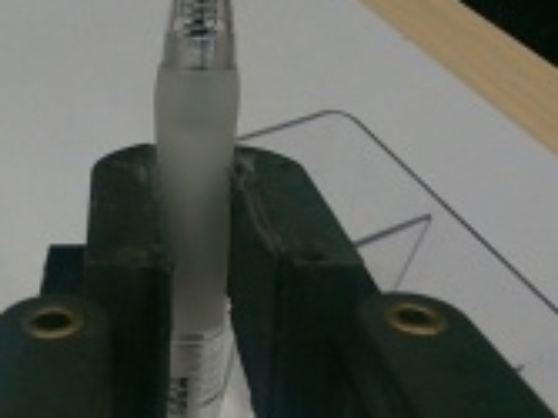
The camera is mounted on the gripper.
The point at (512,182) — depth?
15.1 in

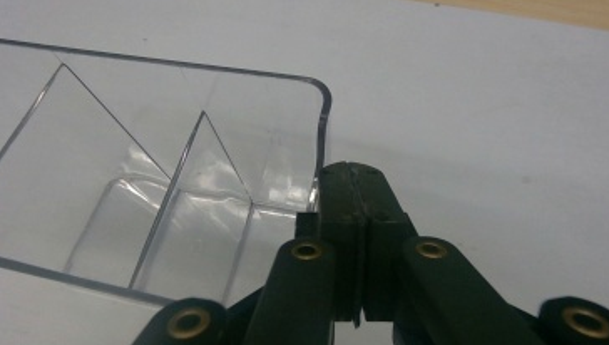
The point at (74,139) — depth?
8.8 in

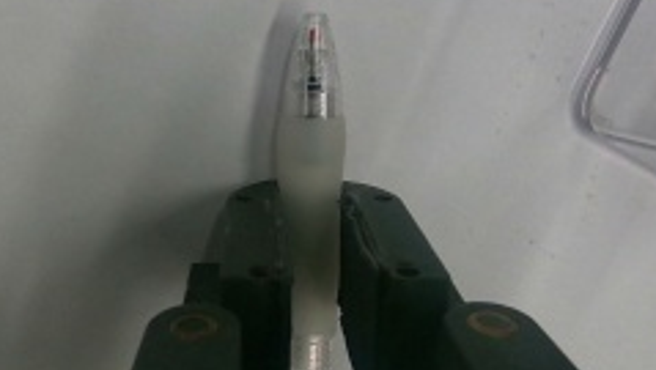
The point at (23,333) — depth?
3.8 in

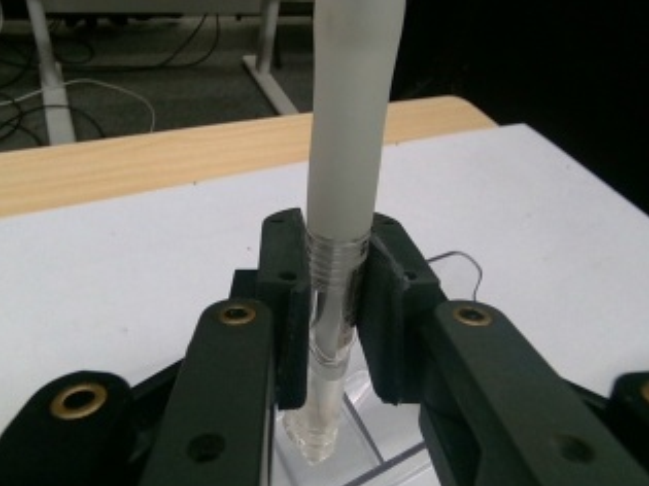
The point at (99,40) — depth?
68.9 in

